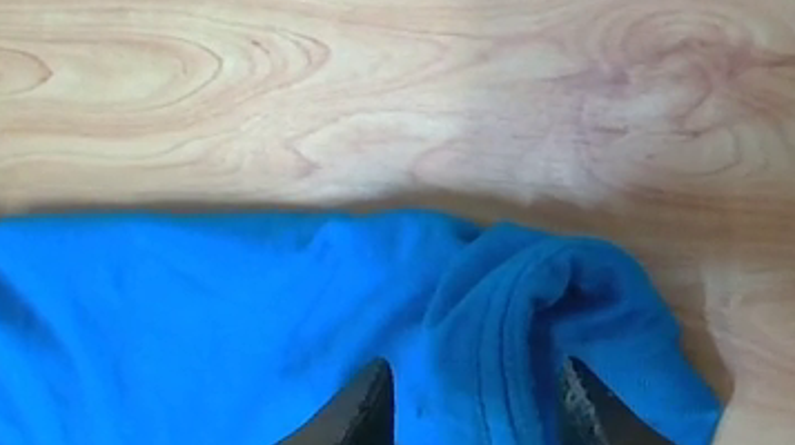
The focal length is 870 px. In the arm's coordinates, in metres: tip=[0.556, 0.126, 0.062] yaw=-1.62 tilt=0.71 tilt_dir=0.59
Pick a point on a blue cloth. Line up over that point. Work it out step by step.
Blue cloth: pixel (43, 379)
Where the gripper would land: (494, 360)
Error right in the picture ≈ -0.163 m
Error up in the picture ≈ -0.049 m
Picture right, in the arm's axes = (cos(yaw), sin(yaw)) = (cos(-1.62), sin(-1.62)) = (-0.049, -0.999)
Picture up, in the arm's axes = (-sin(yaw), cos(yaw)) = (0.999, -0.049)
Move = error right * picture right + error up * picture up = -0.163 * (-0.049, -0.999) + (-0.049) * (0.999, -0.049) = (-0.041, 0.165) m
Target = tip + move = (0.556, 0.126) + (-0.041, 0.165) = (0.515, 0.291) m
Distance to move = sqrt((-0.041)^2 + 0.165^2) = 0.170 m
Lined up before moving (within 0.02 m)? 0.170 >= 0.02, so no
